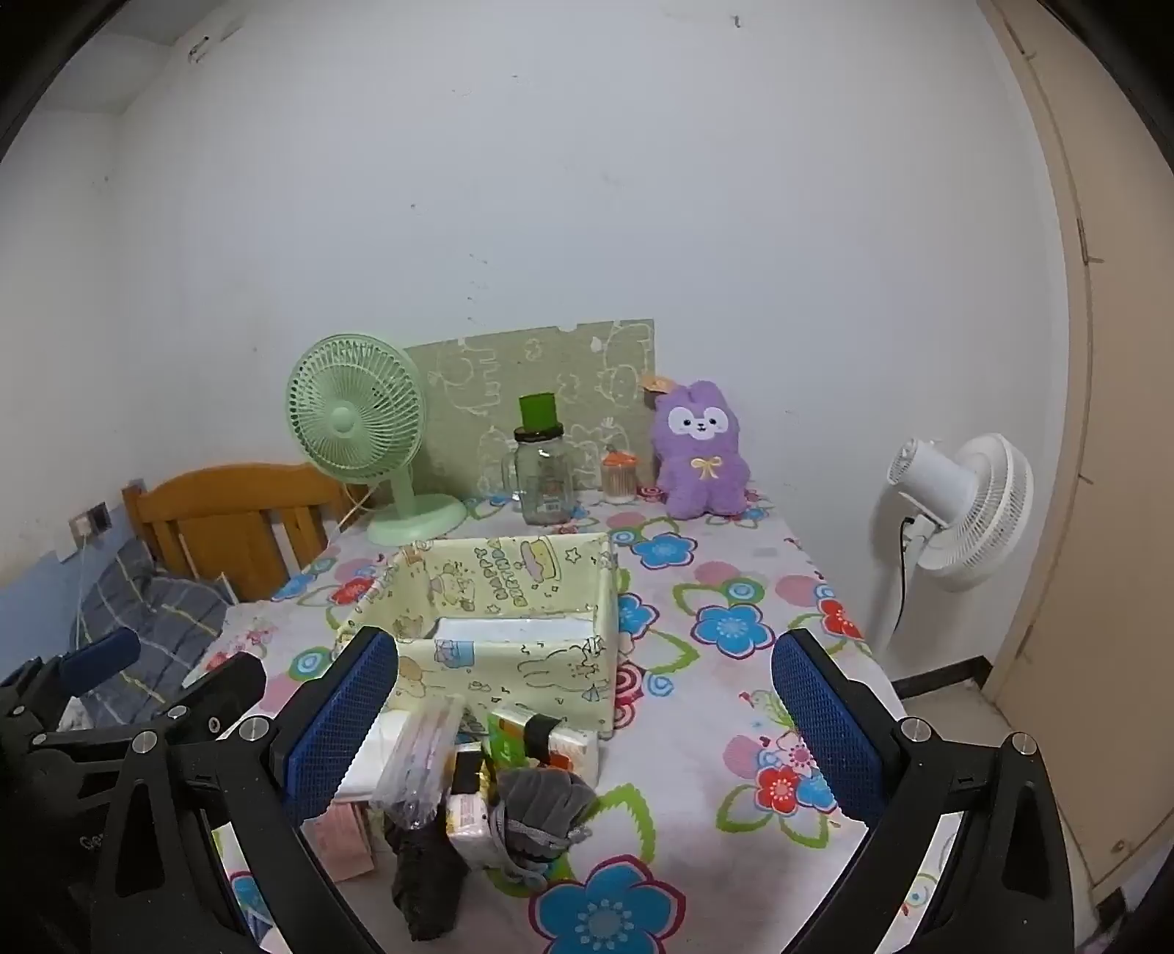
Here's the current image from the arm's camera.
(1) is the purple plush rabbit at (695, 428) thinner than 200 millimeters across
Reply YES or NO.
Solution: YES
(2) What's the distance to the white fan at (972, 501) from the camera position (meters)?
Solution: 0.532 meters
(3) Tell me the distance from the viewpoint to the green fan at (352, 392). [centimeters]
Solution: 51.4 centimeters
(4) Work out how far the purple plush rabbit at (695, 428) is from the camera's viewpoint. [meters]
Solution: 0.638 meters
